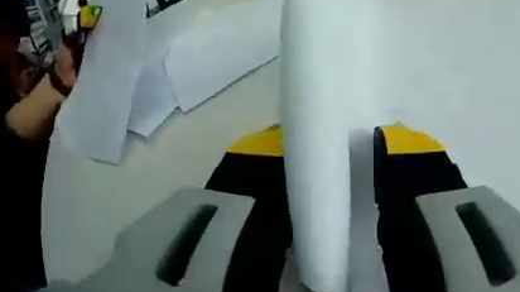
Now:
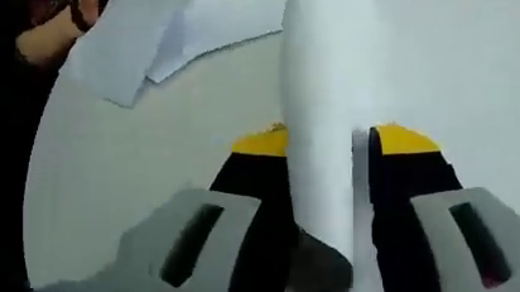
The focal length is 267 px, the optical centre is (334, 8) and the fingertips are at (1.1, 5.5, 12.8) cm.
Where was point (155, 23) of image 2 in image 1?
[129, 75]
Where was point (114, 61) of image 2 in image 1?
[96, 120]
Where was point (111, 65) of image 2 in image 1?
[94, 124]
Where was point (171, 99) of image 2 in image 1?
[159, 149]
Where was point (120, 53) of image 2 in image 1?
[101, 112]
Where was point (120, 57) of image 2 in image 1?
[101, 115]
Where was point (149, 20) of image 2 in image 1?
[123, 74]
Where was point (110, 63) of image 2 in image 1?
[93, 123]
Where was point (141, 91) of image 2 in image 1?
[128, 146]
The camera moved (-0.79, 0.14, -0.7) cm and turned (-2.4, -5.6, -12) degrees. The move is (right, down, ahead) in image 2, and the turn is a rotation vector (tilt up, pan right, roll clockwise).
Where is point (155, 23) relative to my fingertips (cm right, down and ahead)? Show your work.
In image 1: (129, 75)
Lens distortion: too large to triangulate
Depth ~ 20.7 cm
Right of the camera ~ -16.6 cm
Down from the camera ~ 1.4 cm
From the fingertips = (right, down, depth) - fingertips = (-16.6, 1.4, 20.7) - (1.1, 5.5, 12.8) = (-17.7, -4.1, 7.9) cm
Between the fingers? no
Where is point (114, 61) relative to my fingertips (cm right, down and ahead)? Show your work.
In image 1: (96, 120)
Lens distortion: too large to triangulate
Depth ~ 19.5 cm
Right of the camera ~ -22.1 cm
Down from the camera ~ 5.3 cm
From the fingertips = (right, down, depth) - fingertips = (-22.1, 5.3, 19.5) - (1.1, 5.5, 12.8) = (-23.2, -0.2, 6.7) cm
Between the fingers? no
